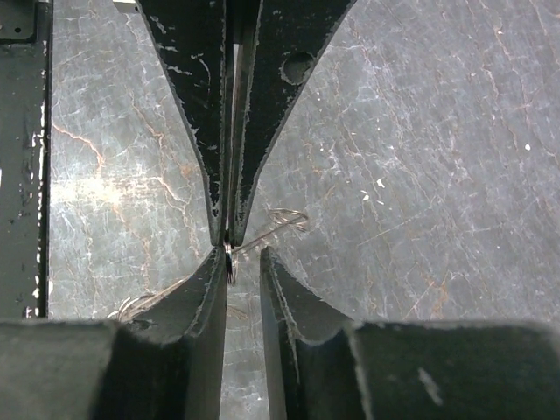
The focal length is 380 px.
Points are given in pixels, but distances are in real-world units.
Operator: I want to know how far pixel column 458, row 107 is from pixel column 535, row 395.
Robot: 507mm
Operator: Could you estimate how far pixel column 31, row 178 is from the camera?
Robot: 355mm
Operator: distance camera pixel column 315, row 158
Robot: 424mm
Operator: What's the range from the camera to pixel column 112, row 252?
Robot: 358mm
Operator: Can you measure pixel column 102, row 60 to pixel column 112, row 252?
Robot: 209mm
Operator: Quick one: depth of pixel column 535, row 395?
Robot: 32mm
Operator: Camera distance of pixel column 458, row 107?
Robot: 478mm
